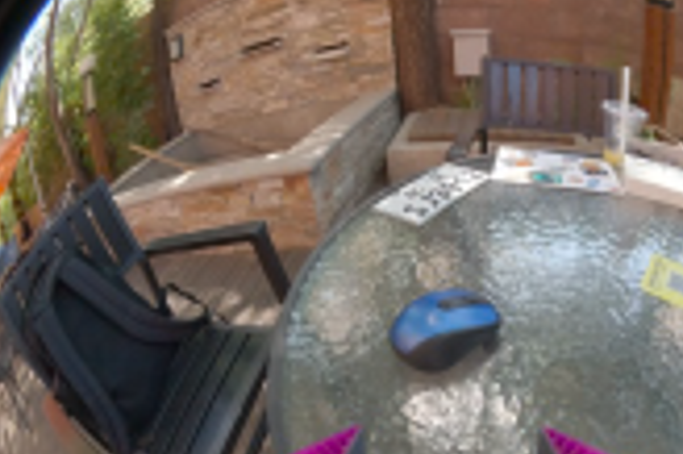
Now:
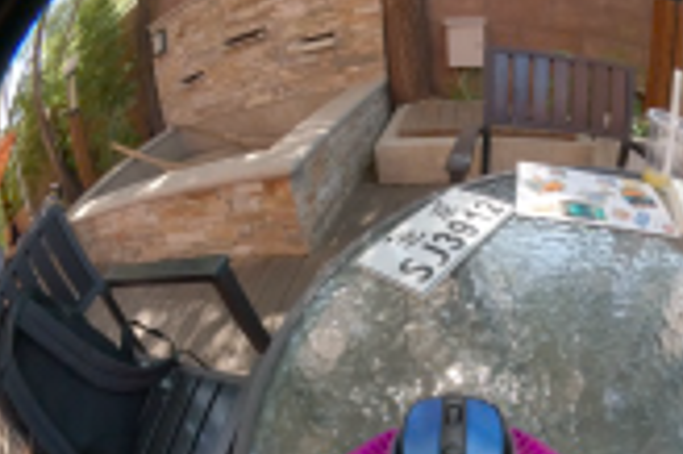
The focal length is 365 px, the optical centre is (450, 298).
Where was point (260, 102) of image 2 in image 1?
[276, 108]
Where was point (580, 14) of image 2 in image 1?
[581, 24]
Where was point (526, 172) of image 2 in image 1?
[504, 153]
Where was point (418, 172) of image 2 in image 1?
hidden
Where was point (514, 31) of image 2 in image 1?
[517, 41]
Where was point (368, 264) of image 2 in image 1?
[380, 209]
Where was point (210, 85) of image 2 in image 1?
[227, 91]
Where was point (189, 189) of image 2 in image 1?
[213, 185]
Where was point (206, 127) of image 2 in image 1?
[222, 131]
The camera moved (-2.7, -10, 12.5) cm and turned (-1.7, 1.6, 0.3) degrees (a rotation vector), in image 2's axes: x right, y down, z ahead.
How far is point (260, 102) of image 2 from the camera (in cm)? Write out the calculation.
Match in image 1: (276, 108)
Lens distortion: too large to triangulate
Depth ≈ 268.2 cm
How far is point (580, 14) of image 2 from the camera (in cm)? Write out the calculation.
Match in image 1: (581, 24)
Lens distortion: too large to triangulate
Depth ≈ 225.0 cm
